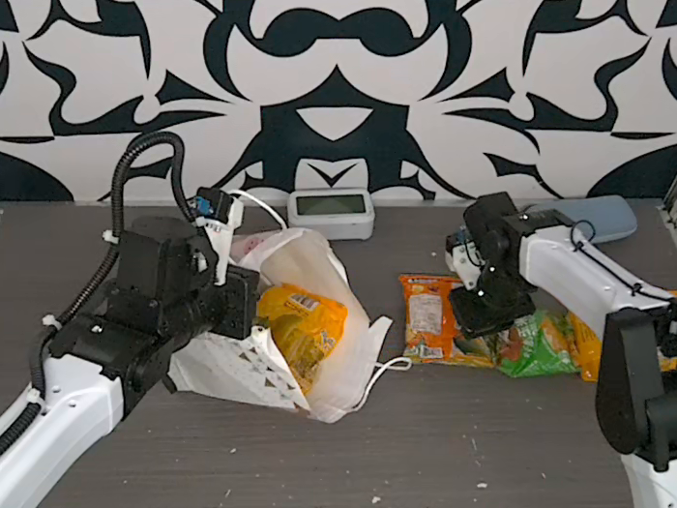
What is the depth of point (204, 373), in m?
0.89
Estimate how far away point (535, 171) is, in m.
1.25
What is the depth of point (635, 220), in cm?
117.7
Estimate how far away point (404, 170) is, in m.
1.24
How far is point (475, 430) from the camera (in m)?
0.98
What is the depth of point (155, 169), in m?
1.23
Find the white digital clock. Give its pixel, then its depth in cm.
(338, 210), 129.4 cm
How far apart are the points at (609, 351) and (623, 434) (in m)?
0.07
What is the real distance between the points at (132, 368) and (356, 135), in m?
0.72
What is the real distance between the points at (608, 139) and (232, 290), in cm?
77.2
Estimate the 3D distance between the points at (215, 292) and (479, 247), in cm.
36.2
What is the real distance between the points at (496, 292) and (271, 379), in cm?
29.7
